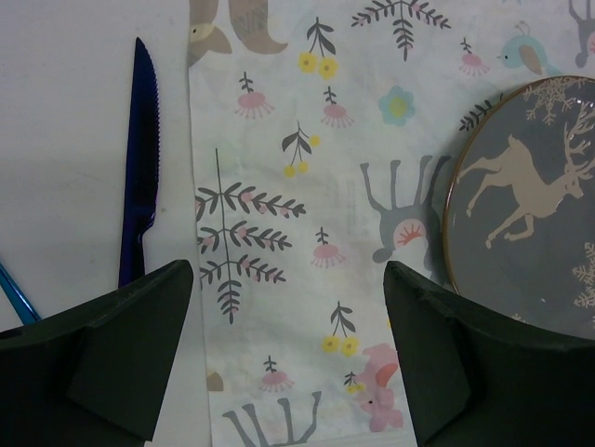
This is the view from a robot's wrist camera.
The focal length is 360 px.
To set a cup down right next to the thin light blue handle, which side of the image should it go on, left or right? left
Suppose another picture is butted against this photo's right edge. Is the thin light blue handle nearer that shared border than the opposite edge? no
